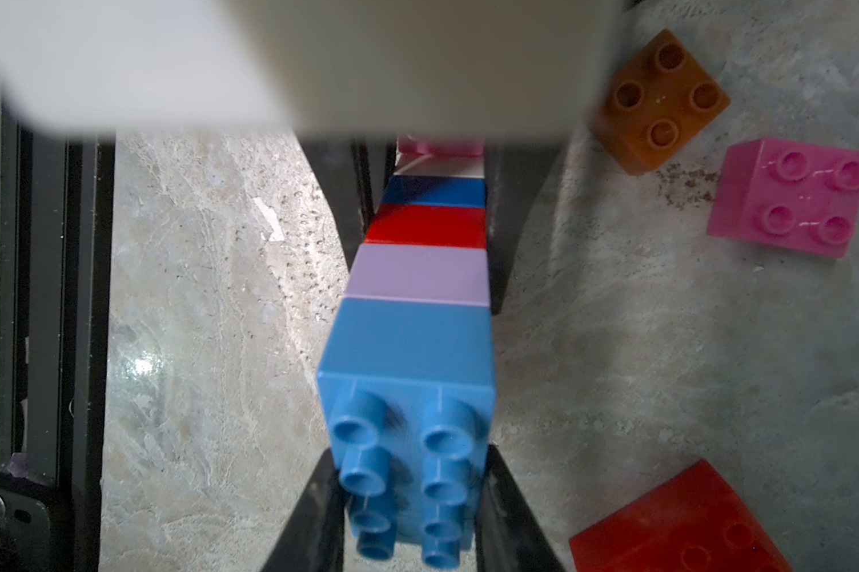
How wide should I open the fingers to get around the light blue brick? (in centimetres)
~3.0 cm

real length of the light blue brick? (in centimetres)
~5.2 cm

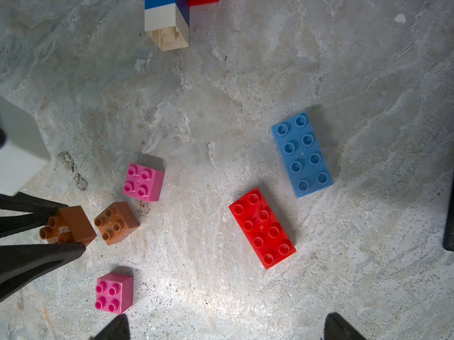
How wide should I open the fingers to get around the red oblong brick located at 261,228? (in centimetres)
~3.1 cm

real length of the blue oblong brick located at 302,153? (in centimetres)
~6.1 cm

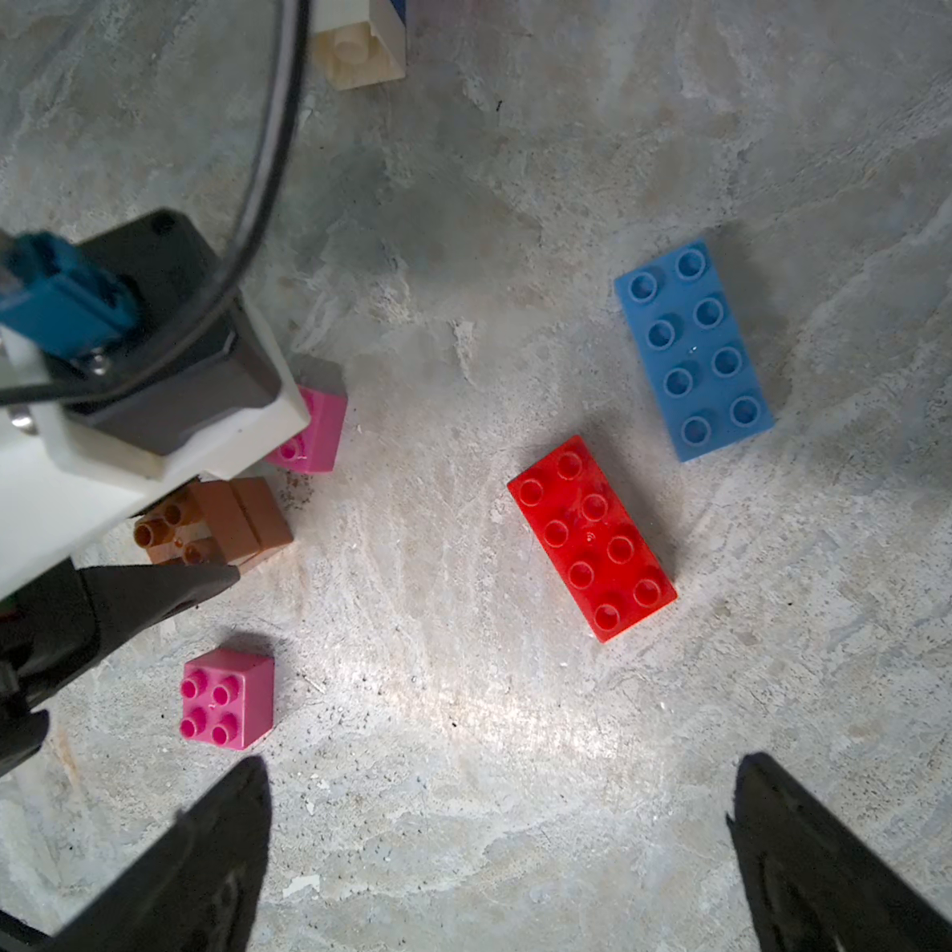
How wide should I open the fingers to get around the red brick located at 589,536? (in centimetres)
~3.1 cm

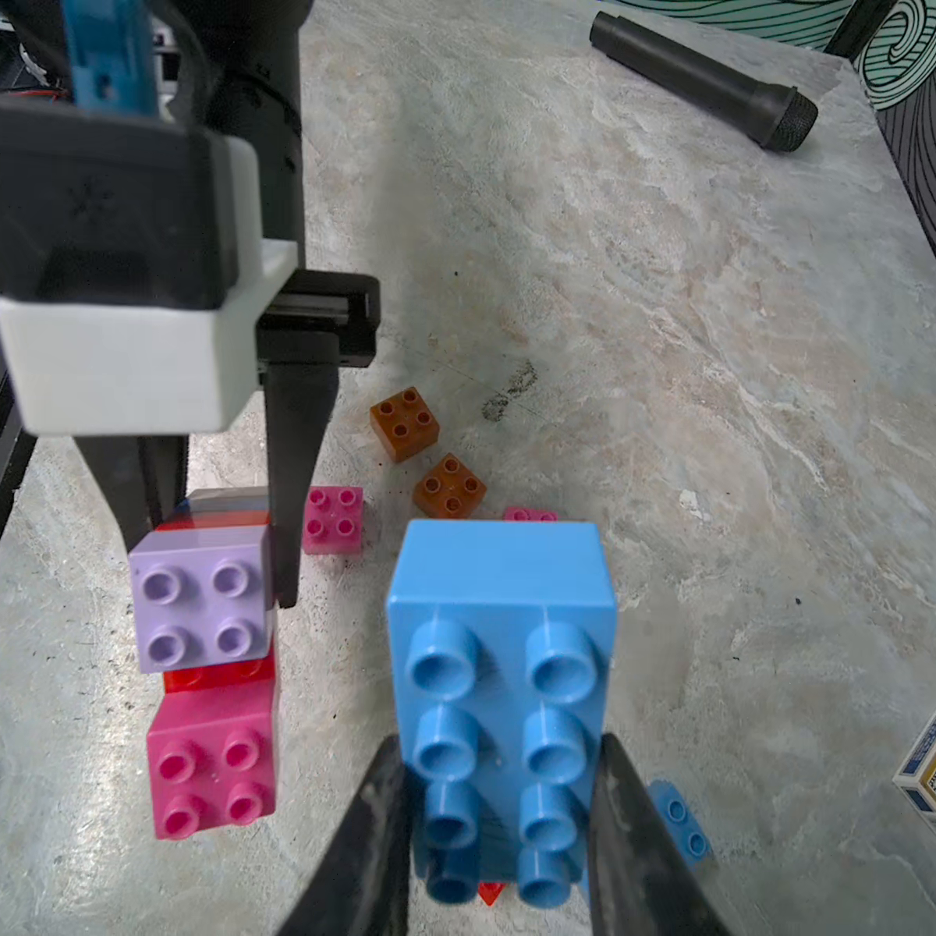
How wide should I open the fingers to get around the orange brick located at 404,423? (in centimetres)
~3.4 cm

